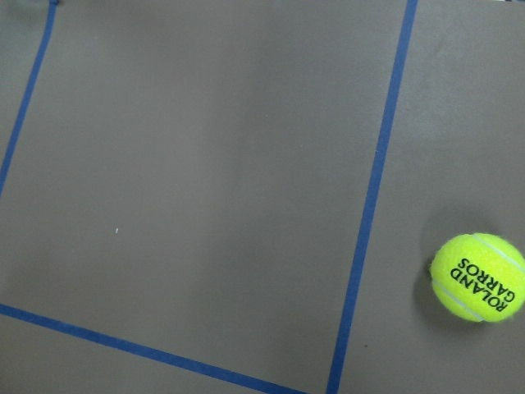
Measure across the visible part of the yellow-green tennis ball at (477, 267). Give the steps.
Actual size ≈ 6.6 cm
Opposite edges: (477, 233), (477, 321)
Size in the image = 321 − 233 = 88 px
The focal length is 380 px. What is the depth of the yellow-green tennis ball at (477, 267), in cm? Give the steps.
Distance = focal length × actual size ÷ size in the image = 380 × 6.6 ÷ 88 = 28.5 cm
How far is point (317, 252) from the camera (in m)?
0.36
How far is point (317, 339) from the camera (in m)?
0.34
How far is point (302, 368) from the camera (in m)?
0.34
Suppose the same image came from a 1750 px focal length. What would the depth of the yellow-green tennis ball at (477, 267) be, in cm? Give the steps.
Distance = focal length × actual size ÷ size in the image = 1750 × 6.6 ÷ 88 = 131.2 cm
